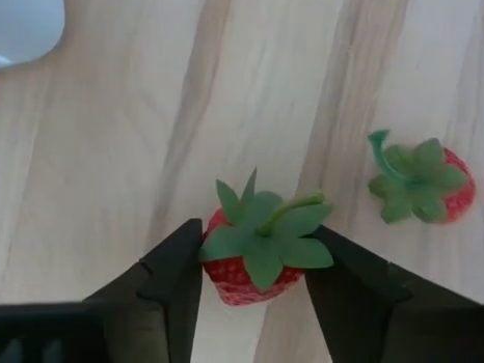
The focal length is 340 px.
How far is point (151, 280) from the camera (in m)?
0.067
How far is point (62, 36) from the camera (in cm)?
11.6
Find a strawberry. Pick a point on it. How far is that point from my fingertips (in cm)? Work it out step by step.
Where the fingertips would meet: pixel (257, 238), depth ≈ 11.0 cm
Strawberry: pixel (425, 187), depth ≈ 10.1 cm
Forward = object depth - fingertip depth = 10.1 - 11.0 = -0.9 cm
Right of the fingertips ≈ 5.0 cm
Down from the fingertips ≈ -1.7 cm
Distance = √(forward² + right² + down²) = √((-0.9)² + 5.0² + (-1.7)²) = 5.4 cm
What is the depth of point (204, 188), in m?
0.118
